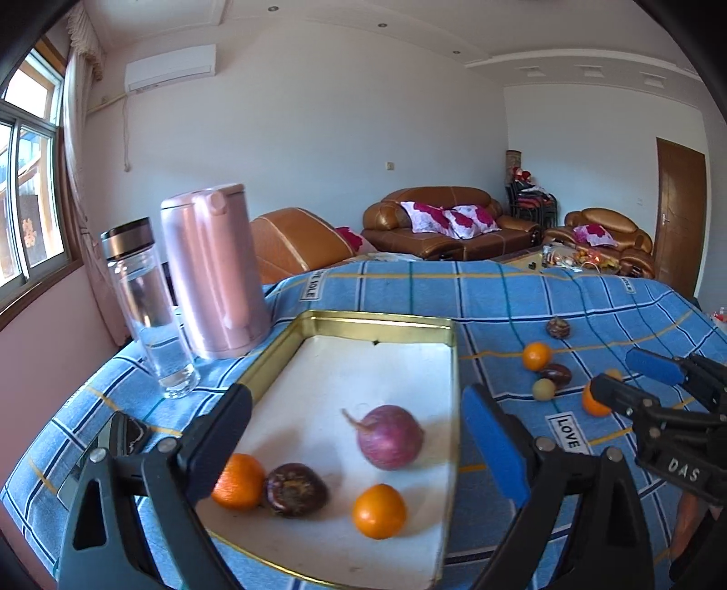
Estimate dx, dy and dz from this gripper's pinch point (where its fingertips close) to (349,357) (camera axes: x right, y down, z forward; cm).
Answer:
(-0.7, 2.2, 20.5)

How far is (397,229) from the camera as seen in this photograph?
2.44 m

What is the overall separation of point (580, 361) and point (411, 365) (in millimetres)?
239

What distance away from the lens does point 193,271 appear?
30.1 cm

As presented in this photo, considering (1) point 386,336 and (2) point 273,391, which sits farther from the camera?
(1) point 386,336

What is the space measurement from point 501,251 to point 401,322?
2637 mm

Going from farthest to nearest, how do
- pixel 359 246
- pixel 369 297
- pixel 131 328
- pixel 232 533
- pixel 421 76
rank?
pixel 421 76, pixel 359 246, pixel 369 297, pixel 131 328, pixel 232 533

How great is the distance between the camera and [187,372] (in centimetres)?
30.0

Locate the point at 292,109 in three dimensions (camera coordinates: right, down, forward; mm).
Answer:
(-563, -1809, 1968)

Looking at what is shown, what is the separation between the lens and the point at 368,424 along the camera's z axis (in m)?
0.19

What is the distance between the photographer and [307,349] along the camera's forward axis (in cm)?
35.3

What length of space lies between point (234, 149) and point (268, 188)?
1.591 feet

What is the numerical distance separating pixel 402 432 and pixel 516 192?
425.3 cm

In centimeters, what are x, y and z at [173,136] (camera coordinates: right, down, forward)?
(-147.3, -140.9, 155.9)

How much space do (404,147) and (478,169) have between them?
136.2 centimetres

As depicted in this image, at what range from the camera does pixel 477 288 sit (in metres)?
0.41

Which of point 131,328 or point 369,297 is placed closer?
point 131,328

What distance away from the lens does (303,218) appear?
1.36 m

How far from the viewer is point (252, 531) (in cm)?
14.5

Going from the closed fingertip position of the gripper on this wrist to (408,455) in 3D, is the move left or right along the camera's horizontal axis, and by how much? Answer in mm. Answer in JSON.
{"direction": "right", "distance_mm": 37}

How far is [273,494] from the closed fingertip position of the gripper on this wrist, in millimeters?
108

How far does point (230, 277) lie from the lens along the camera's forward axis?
27.2 centimetres

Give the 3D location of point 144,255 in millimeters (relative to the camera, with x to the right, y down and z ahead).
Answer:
(-229, -59, 233)

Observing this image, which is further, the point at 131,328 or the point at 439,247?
the point at 439,247

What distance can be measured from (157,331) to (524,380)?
16.70 inches

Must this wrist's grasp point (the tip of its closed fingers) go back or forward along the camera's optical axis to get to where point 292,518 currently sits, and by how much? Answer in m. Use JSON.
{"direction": "forward", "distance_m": 0.027}

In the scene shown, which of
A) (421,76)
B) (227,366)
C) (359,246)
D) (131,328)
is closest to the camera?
(131,328)
